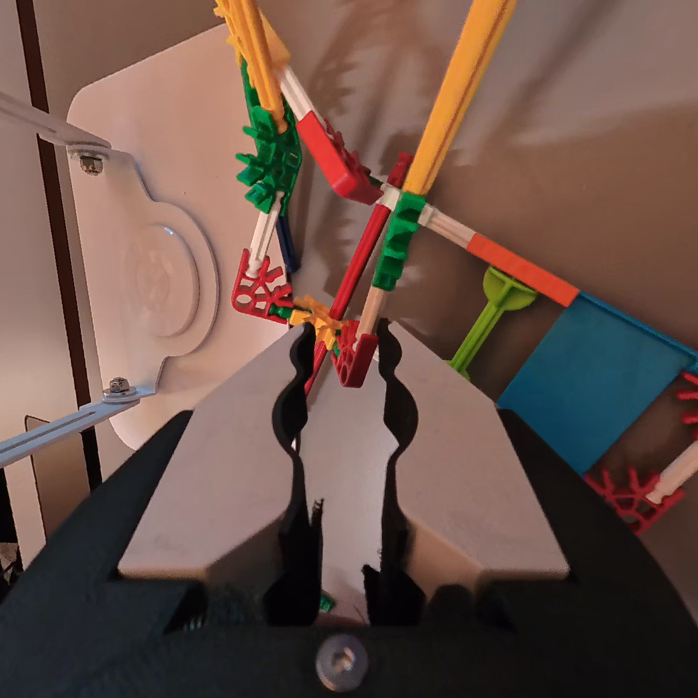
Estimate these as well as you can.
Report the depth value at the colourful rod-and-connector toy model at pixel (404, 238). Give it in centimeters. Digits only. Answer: 12.2
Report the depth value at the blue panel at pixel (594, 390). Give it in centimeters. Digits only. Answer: 14.4
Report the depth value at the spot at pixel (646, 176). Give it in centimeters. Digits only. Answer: 13.4
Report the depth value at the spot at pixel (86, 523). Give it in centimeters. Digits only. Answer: 6.8
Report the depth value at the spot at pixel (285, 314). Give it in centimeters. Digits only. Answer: 16.0
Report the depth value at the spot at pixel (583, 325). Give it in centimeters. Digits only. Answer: 14.2
